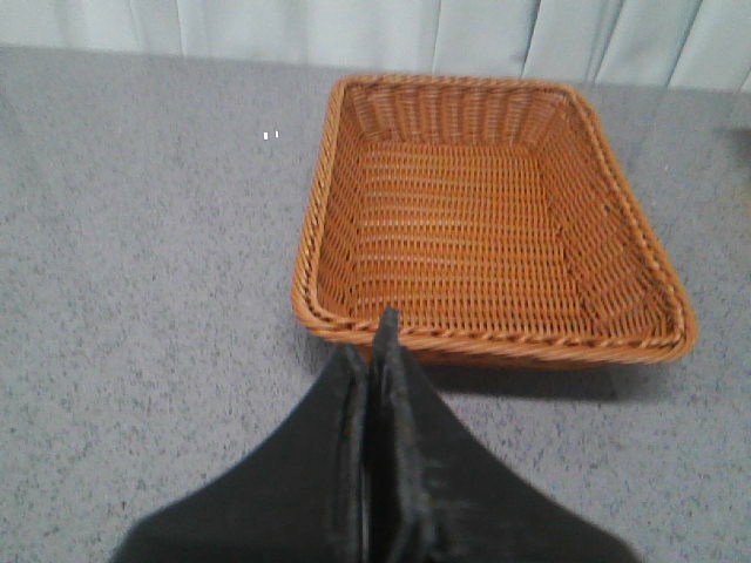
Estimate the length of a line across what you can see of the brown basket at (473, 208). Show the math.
True span ≈ 24.1 cm
Edges: (307, 214), (650, 228)
Apparent span = √((650 − 307)² + (228 − 214)²) = 343 px
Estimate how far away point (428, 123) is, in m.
0.579
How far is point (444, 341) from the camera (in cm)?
32.4
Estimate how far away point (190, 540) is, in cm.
5.4
